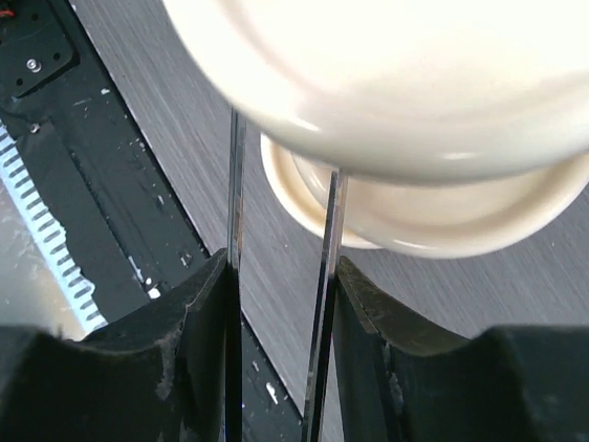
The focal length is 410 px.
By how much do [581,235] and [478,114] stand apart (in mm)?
286

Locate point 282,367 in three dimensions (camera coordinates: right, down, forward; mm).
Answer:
(-10, 117, 330)

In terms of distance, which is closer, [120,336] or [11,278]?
[120,336]

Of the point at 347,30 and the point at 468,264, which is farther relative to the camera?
the point at 468,264

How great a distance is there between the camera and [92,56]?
1.118ft

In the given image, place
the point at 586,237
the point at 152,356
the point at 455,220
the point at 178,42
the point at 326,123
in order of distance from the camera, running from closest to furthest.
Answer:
the point at 152,356
the point at 326,123
the point at 455,220
the point at 586,237
the point at 178,42

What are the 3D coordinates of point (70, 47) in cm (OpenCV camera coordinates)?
(-18.8, -14.6, 33.7)

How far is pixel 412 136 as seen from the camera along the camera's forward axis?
0.078 meters

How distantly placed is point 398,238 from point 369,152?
0.366 ft

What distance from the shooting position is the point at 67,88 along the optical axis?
343 mm

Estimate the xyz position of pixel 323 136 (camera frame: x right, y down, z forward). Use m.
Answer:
(0.005, -0.016, 0.078)

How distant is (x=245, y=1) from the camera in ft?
0.276

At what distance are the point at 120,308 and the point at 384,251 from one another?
8.73 inches

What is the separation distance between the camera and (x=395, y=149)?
77 mm

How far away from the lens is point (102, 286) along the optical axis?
0.343 meters

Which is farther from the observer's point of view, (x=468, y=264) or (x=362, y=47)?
(x=468, y=264)

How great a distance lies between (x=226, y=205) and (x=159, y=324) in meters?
0.255

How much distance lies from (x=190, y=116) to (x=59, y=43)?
0.426ft

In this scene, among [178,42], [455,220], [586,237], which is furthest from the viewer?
[178,42]

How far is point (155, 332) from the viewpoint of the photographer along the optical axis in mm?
76

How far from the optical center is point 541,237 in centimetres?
30.5

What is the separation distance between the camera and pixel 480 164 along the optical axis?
7.6 centimetres

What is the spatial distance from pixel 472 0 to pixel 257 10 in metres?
0.044
